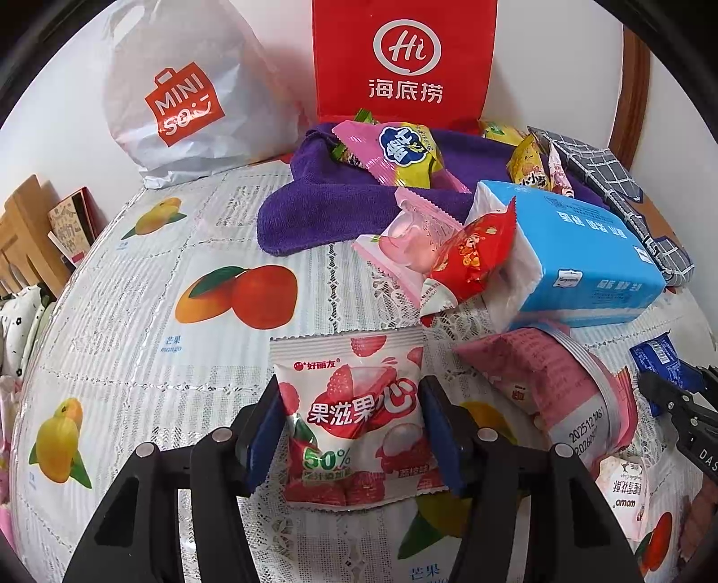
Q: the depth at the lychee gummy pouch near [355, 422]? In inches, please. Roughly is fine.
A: 4
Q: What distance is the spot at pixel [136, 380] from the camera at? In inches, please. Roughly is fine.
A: 5
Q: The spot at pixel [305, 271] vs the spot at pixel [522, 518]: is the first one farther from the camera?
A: Yes.
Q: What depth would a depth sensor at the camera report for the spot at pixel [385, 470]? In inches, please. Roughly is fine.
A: 4
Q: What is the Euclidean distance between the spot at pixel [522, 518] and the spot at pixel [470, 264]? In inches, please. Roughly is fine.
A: 5
